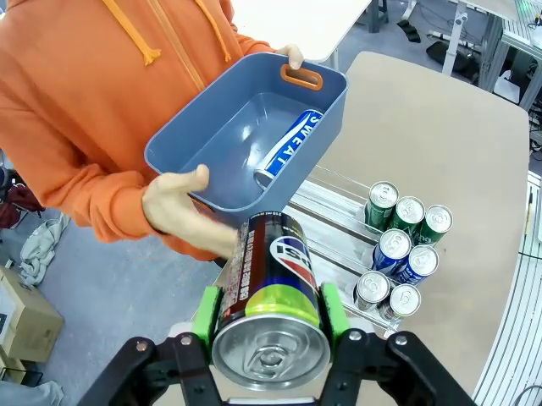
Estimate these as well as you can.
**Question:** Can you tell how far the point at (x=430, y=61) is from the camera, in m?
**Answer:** approximately 2.069 metres

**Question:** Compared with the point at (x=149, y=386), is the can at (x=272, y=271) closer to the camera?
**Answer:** nope

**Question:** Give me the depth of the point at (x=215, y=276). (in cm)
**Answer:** approximately 157.8 centimetres

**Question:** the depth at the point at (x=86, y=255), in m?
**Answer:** approximately 1.769 metres

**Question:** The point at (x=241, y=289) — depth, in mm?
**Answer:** approximately 127 millimetres

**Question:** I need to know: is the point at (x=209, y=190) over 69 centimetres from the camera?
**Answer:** nope

